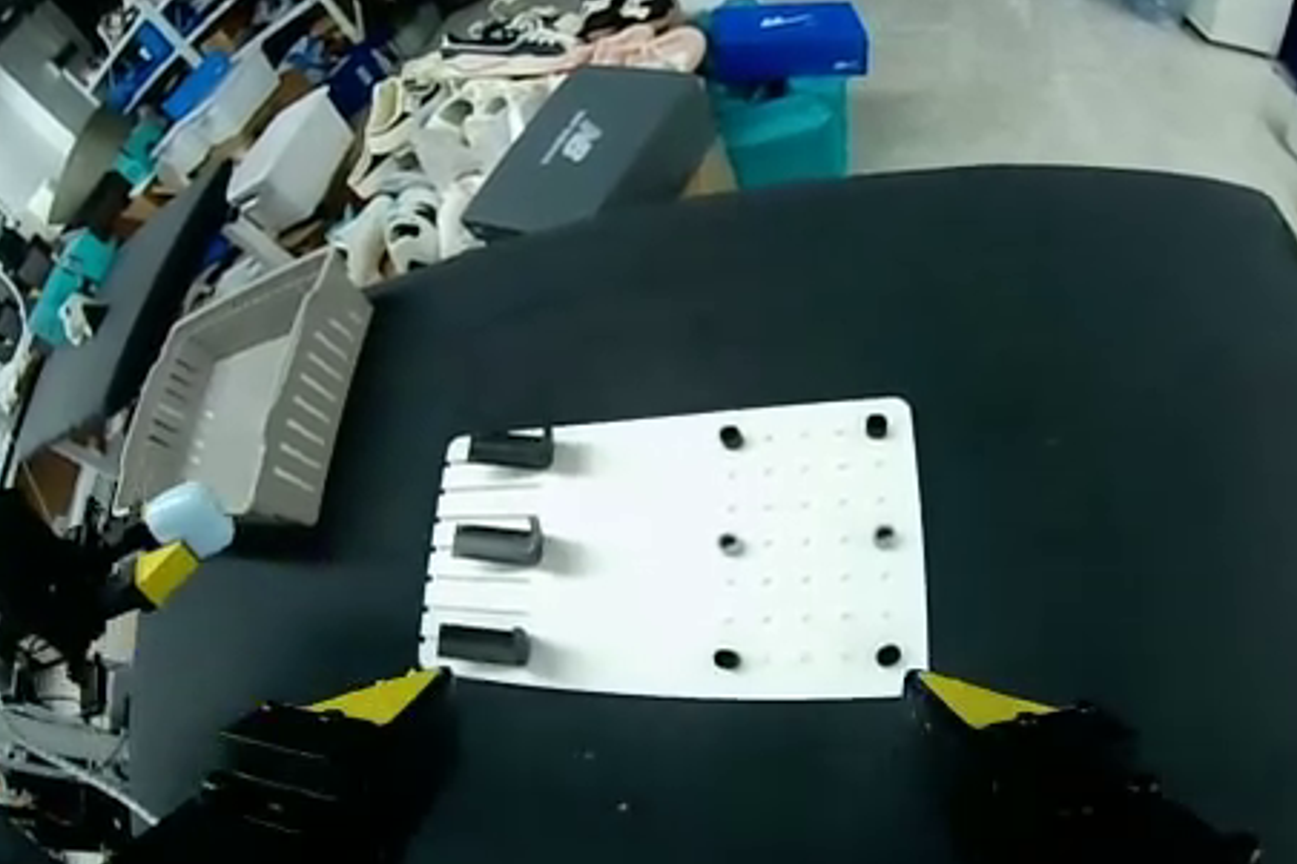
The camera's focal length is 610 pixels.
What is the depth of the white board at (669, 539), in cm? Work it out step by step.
True size ≈ 15.6 cm
Opposite edges: (666, 421), (675, 697)
Size in pixels = √((675 − 666)² + (697 − 421)²) = 276 px
Distance = focal length × true size ÷ size in pixels = 610 × 15.6 ÷ 276 = 34.5 cm
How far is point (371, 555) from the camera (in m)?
0.398
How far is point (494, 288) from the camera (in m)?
0.460
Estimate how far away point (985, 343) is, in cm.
32.3
